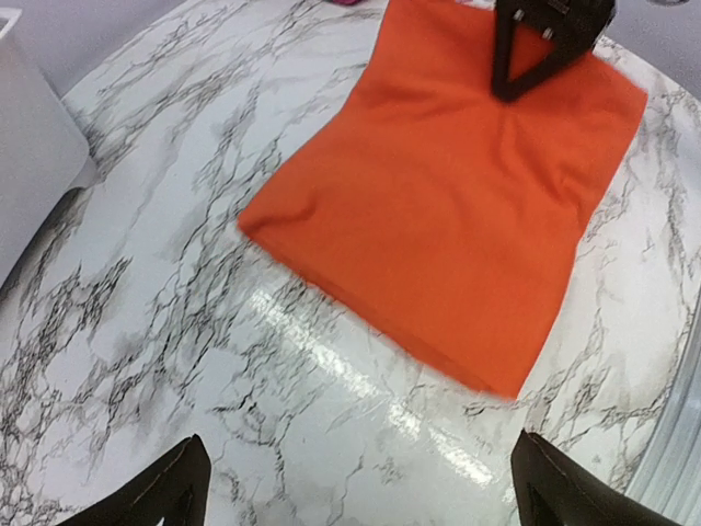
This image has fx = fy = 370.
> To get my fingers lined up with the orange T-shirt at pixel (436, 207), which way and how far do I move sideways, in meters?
0.049 m right to line up with the orange T-shirt at pixel (436, 207).
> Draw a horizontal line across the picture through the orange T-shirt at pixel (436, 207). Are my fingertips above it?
No.
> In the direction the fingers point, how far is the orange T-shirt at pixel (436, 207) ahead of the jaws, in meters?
0.163 m or so.
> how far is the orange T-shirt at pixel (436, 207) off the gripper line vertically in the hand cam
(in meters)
That's 0.028 m up, gripper frame.
